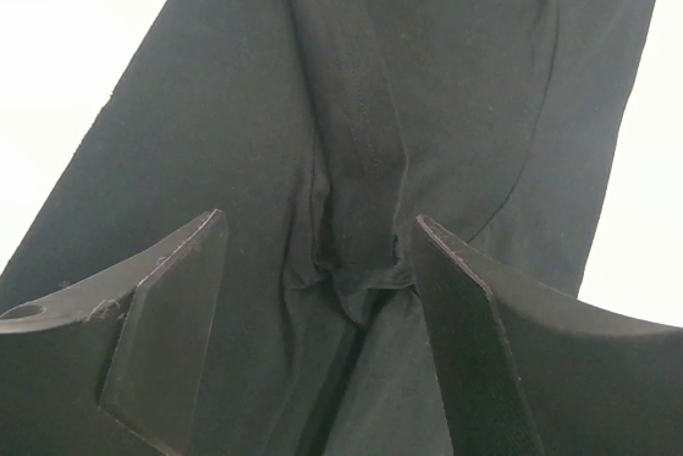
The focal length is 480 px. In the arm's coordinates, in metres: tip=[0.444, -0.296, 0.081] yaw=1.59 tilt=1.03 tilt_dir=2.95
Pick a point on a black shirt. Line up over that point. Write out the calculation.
Black shirt: pixel (353, 113)
Going straight down, the gripper lands at: (269, 224)
Offset right in the picture: about 0.030 m
Offset up in the picture: about 0.045 m
Picture right, in the arm's axes = (cos(yaw), sin(yaw)) = (cos(1.59), sin(1.59)) = (-0.019, 1.000)
Picture up, in the arm's axes = (-sin(yaw), cos(yaw)) = (-1.000, -0.019)
Move = offset right * picture right + offset up * picture up = 0.030 * (-0.019, 1.000) + 0.045 * (-1.000, -0.019) = (-0.046, 0.029) m
Goal = tip + move = (0.444, -0.296) + (-0.046, 0.029) = (0.398, -0.267) m
Length of the move = sqrt((-0.046)^2 + 0.029^2) = 0.054 m
Already lined up (within 0.02 m)? 0.054 >= 0.02, so no
